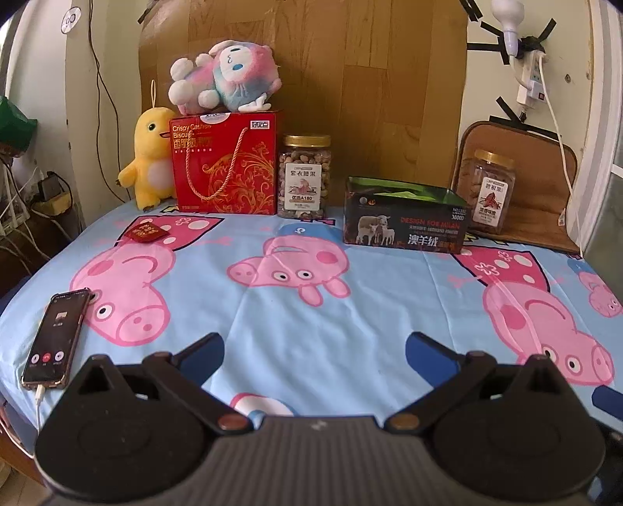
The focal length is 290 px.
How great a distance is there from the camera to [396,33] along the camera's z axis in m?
0.423

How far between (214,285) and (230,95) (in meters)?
0.335

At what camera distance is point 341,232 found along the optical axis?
18.67 inches

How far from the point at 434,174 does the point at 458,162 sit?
63 mm

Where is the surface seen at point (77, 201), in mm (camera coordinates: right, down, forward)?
(-606, -166, 527)

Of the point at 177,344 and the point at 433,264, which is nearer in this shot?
the point at 177,344

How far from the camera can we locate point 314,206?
1.674 feet

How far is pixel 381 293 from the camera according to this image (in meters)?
0.341

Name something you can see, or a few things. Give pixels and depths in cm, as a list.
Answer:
- plush toy (223,75): 40.8 cm
- brown mat (545,202): 56.2 cm
- small red packet (146,232): 43.3 cm
- bed (312,311): 31.0 cm

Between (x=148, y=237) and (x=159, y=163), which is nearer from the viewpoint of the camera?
(x=148, y=237)

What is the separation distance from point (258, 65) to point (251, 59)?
0.062 ft

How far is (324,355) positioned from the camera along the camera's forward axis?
0.261 metres

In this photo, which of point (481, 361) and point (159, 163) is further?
point (159, 163)

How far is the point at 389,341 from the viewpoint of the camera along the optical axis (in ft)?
0.911

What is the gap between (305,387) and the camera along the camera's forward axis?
231mm

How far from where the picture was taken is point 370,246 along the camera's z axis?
1.451 feet

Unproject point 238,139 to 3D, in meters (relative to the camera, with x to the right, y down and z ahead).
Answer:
(-0.137, -0.218, 0.448)

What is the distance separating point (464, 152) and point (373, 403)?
0.559 metres
